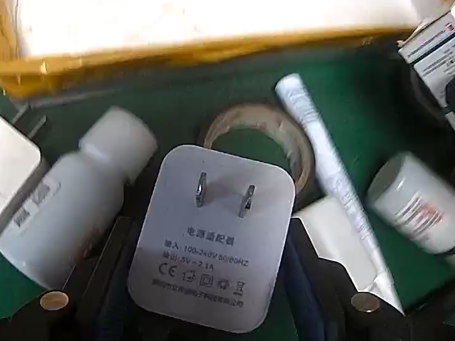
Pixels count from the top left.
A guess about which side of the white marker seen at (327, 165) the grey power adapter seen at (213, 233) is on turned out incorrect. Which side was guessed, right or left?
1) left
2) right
2

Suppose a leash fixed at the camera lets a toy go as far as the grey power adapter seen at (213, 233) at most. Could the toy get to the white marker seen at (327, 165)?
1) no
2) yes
1

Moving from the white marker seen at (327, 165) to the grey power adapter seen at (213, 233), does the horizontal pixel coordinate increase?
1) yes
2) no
2

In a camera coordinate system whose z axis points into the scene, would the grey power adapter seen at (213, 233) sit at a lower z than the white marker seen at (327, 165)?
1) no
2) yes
2

